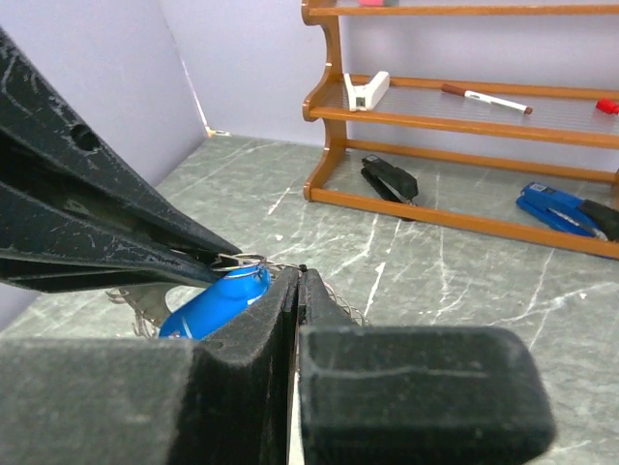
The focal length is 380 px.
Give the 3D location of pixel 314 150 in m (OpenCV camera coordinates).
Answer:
(-0.004, -0.168, 0.811)

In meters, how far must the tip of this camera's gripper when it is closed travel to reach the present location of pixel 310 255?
0.449

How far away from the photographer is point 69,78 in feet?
2.044

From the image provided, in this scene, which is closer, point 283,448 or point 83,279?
point 283,448

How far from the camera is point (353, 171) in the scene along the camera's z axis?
73.6 centimetres

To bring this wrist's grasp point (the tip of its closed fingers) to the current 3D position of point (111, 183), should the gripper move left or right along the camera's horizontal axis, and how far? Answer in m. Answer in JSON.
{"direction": "left", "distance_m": 0.063}

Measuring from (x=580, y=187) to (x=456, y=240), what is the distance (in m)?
0.243

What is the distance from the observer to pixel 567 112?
0.527 meters

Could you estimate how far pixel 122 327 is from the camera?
1.781 feet

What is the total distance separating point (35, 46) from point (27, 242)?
647 millimetres

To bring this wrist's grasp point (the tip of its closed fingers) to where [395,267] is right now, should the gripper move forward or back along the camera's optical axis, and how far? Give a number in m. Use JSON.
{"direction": "forward", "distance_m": 0.410}

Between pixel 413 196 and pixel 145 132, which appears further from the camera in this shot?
pixel 145 132

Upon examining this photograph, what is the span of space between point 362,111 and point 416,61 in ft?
0.519

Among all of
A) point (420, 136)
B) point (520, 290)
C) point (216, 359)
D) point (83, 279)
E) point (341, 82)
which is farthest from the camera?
point (420, 136)

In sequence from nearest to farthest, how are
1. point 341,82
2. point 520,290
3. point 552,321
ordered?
1. point 552,321
2. point 520,290
3. point 341,82

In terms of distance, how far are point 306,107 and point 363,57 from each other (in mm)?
169

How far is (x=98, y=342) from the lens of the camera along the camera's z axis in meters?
0.035

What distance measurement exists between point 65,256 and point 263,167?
27.34 inches

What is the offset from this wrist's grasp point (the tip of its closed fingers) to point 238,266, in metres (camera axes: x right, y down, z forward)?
(-0.030, -0.001, 0.010)

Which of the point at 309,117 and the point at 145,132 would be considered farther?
the point at 145,132

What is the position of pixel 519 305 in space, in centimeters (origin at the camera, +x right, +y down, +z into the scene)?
(26.4, 9.8, 49.0)

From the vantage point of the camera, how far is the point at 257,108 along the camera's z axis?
33.35 inches

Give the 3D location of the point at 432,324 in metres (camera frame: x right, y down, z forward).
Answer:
(0.149, 0.121, 0.487)

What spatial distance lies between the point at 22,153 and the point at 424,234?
554mm

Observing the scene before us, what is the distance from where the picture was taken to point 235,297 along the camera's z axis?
146mm

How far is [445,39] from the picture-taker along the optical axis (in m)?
0.599

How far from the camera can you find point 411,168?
2.374 ft
